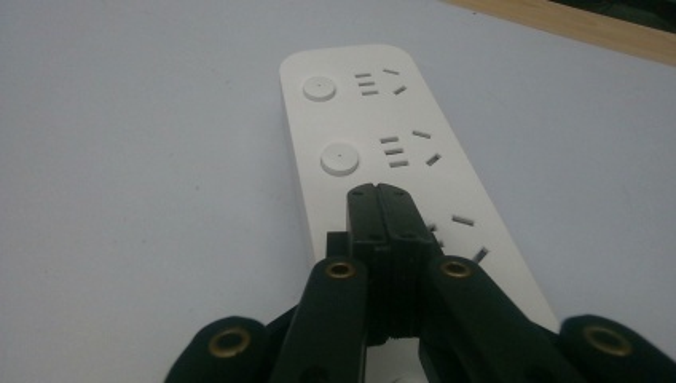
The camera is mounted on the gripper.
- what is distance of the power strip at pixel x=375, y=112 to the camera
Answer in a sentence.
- The power strip at pixel x=375, y=112 is at a depth of 0.148 metres.
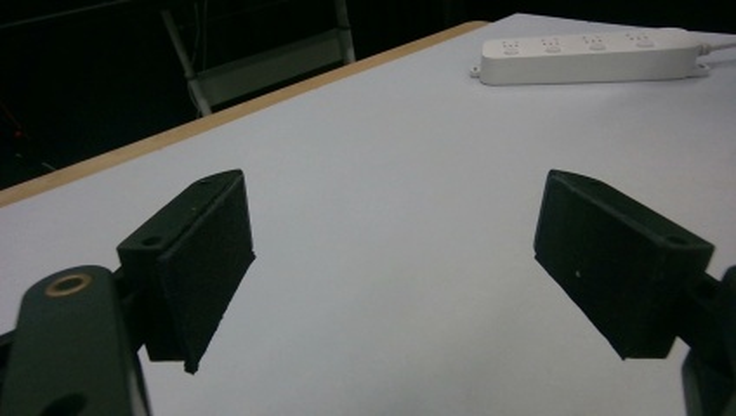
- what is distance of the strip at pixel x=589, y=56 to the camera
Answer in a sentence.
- The strip at pixel x=589, y=56 is at a depth of 0.384 metres.
